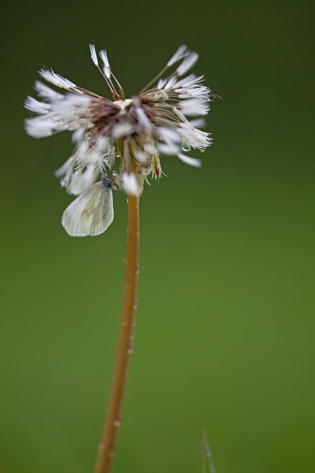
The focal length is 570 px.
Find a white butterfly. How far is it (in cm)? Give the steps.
Pixel: (90, 210)
Opposite edges: (70, 235), (112, 182)
Size in the image = √((112 − 70)² + (235 − 182)²) = 68 px
Real size ≈ 2.0 cm
Distance = focal length × real size / size in the image = 570 × 2.0 / 68 = 16.8 cm
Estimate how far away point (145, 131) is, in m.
0.144
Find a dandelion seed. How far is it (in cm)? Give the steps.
Pixel: (123, 124)
Opposite edges: (29, 134), (208, 111)
Size in the image = √((208 − 29)² + (134 − 111)²) = 180 px
Real size ≈ 4.8 cm
Distance = focal length × real size / size in the image = 570 × 4.8 / 180 = 15.2 cm
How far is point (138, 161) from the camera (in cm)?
14.7
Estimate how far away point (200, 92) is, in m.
0.163
